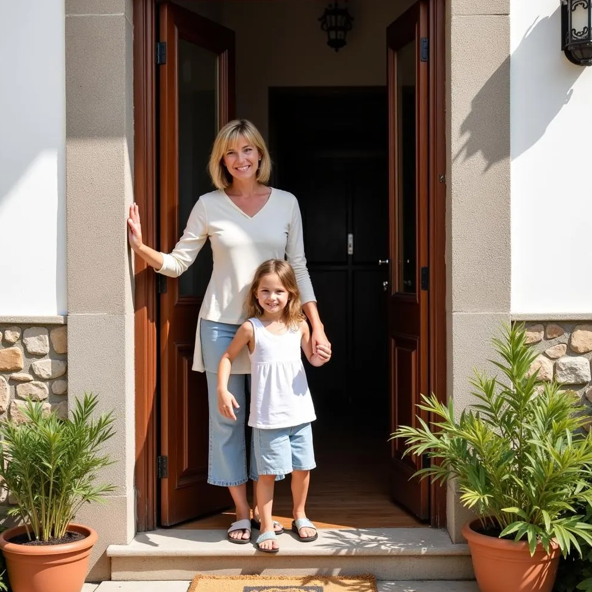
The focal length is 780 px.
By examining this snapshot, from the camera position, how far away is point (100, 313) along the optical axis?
321cm

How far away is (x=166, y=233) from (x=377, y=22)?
123 inches

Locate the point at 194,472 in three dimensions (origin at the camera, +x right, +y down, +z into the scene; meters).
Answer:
(-0.47, 0.81, 3.61)

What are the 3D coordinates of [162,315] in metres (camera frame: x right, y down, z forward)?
(-0.59, 0.09, 3.45)

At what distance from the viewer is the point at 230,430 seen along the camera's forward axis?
331 cm

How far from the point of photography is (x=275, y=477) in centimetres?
324

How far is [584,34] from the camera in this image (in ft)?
10.1

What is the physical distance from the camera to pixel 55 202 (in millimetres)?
3242

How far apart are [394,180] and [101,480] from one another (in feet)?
6.40

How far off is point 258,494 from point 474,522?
2.87 ft

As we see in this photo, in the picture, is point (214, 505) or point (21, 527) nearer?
point (21, 527)

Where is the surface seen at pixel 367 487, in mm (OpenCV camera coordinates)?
(383, 1023, 4187)

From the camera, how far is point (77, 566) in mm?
2954

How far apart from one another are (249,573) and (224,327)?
1.01 m

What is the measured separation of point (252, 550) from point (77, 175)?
5.53 ft

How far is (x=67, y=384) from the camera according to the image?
3.24 meters

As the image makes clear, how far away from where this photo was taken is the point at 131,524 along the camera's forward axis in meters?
3.31

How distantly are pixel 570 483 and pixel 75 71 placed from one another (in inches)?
98.0

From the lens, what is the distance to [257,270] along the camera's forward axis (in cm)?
320
